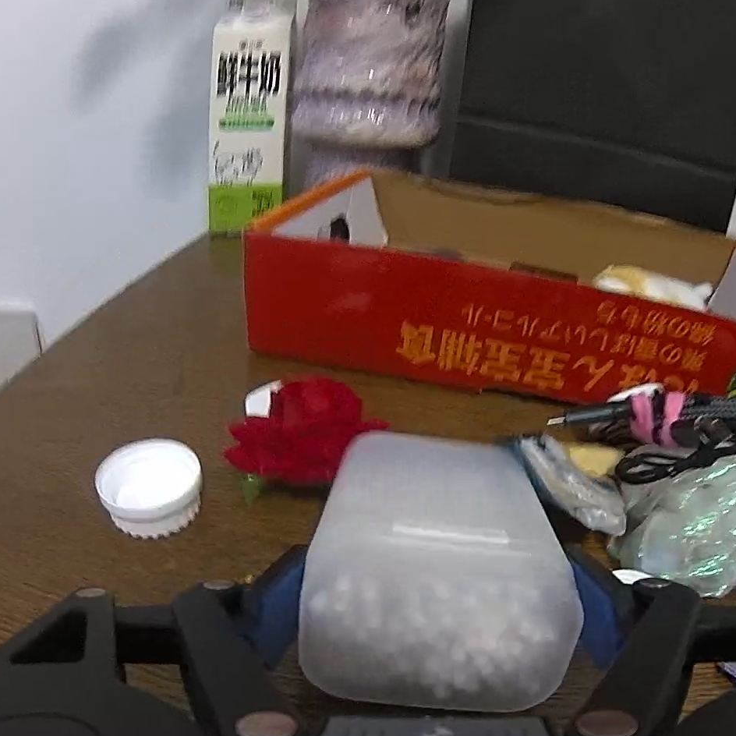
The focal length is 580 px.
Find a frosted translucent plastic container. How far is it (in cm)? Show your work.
Pixel: (437, 590)
Edges: (306, 558), (576, 591)
Apparent size = √((576 - 306)² + (591 - 558)²) = 272 px
Actual size ≈ 5.9 cm
Distance from the camera = focal length · actual size / apparent size = 580 · 5.9 / 272 = 12.6 cm
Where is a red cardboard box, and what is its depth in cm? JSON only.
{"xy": [451, 284], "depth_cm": 27.0}
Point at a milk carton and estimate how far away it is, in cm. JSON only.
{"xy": [251, 54], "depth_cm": 42.7}
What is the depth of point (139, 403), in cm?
26.4
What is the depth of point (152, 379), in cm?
28.5
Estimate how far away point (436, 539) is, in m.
0.126
